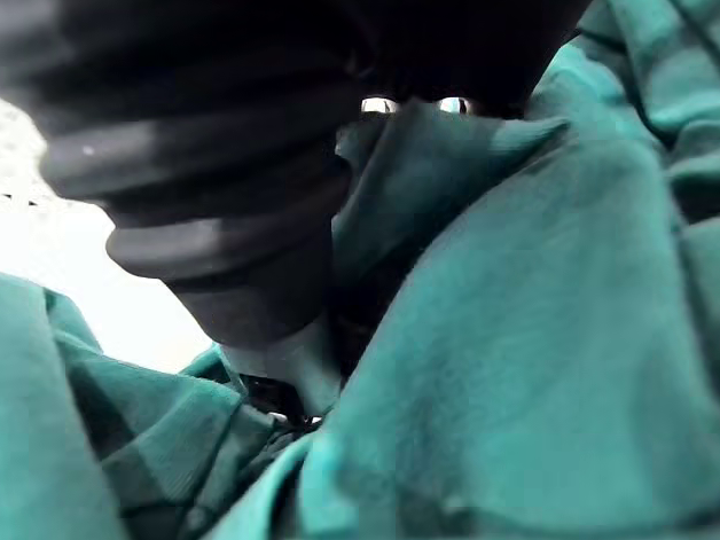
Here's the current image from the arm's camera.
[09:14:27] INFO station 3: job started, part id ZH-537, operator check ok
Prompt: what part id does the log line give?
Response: it's ZH-537

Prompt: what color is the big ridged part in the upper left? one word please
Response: black

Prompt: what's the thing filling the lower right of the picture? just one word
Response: cloth

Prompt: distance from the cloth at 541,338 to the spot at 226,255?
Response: approx. 2.0 inches

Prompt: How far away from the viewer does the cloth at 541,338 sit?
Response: approx. 2.2 inches

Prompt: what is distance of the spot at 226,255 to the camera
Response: approx. 2.2 inches

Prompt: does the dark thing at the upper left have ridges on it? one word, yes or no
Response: yes

